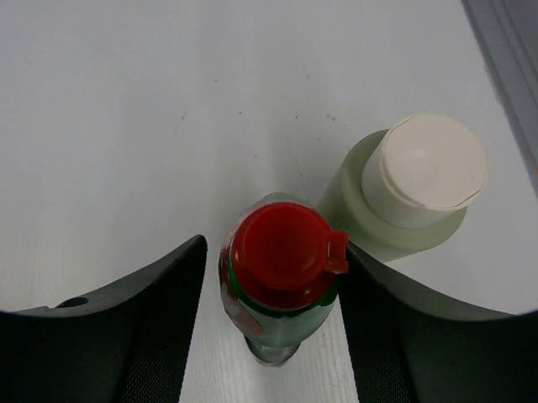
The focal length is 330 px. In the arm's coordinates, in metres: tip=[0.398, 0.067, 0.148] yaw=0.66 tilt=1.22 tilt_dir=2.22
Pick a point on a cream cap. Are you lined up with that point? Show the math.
Cream cap: at (414, 186)
Going straight down, the gripper lands at: (270, 241)
Gap right in the picture ≈ 0.058 m
Gap up in the picture ≈ 0.017 m
Picture right, in the arm's axes = (cos(yaw), sin(yaw)) = (cos(0.66), sin(0.66)) = (0.790, 0.613)
Picture up, in the arm's axes = (-sin(yaw), cos(yaw)) = (-0.613, 0.790)
Move = gap right × picture right + gap up × picture up = 0.058 × (0.790, 0.613) + 0.017 × (-0.613, 0.790) = (0.035, 0.049) m
Target = tip + move = (0.398, 0.067) + (0.035, 0.049) = (0.433, 0.116) m
Length of the move = √(0.035² + 0.049²) = 0.060 m
Lined up (within 0.02 m)? 0.060 ≥ 0.02, so no
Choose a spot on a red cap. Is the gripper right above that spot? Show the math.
Red cap: at (284, 245)
Going straight down, the gripper lands at: (270, 241)
Gap right in the picture ≈ 0.005 m
Gap up in the picture ≈ -0.010 m
Picture right, in the arm's axes = (cos(yaw), sin(yaw)) = (cos(0.66), sin(0.66)) = (0.790, 0.613)
Picture up, in the arm's axes = (-sin(yaw), cos(yaw)) = (-0.613, 0.790)
Move = gap right × picture right + gap up × picture up = 0.005 × (0.790, 0.613) + (-0.010) × (-0.613, 0.790) = (0.010, -0.005) m
Target = tip + move = (0.398, 0.067) + (0.010, -0.005) = (0.408, 0.062) m
Length of the move = √(0.010² + (-0.005)²) = 0.011 m
Lined up (within 0.02 m)? 0.011 < 0.02, so yes
